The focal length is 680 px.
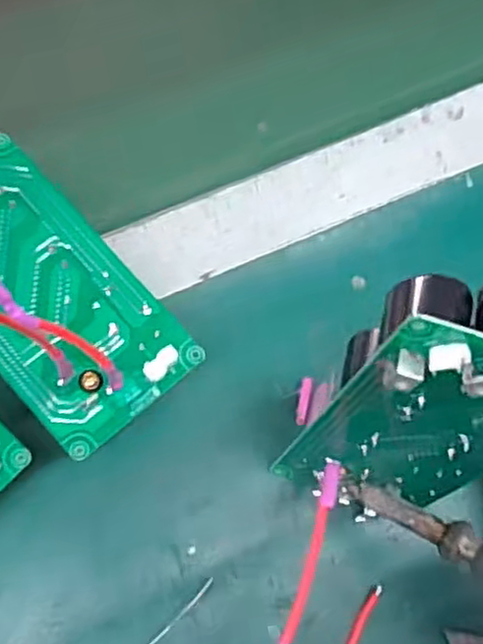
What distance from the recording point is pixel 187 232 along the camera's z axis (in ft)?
1.33

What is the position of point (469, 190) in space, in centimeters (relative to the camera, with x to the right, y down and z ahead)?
(13.0, -7.3, 44.7)

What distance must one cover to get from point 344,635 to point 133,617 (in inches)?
4.33

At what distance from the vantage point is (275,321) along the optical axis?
0.40 meters

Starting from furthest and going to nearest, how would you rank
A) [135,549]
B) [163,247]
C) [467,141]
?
1. [467,141]
2. [163,247]
3. [135,549]

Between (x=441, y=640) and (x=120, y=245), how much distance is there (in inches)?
10.76

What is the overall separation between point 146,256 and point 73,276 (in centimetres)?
7.2

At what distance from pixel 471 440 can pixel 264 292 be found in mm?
153

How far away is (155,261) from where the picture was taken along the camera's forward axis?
39.2 centimetres

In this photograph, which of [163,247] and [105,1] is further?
[105,1]

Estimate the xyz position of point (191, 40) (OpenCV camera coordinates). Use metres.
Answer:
(-0.045, -0.216, 0.581)

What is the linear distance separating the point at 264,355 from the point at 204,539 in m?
0.11

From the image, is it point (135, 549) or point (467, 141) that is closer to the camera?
point (135, 549)

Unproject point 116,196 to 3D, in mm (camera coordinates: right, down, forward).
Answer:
(-111, -105, 598)

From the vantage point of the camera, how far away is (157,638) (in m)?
0.32

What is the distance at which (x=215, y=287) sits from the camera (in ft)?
1.31

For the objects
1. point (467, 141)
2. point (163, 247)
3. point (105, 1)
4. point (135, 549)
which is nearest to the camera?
point (135, 549)

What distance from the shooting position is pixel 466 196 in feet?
1.47

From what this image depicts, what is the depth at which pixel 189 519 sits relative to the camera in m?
0.35

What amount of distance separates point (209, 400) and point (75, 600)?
13.2 cm

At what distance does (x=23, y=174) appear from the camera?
1.113 ft

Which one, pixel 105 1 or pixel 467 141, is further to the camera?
pixel 105 1

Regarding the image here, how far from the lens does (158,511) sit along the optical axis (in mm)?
348
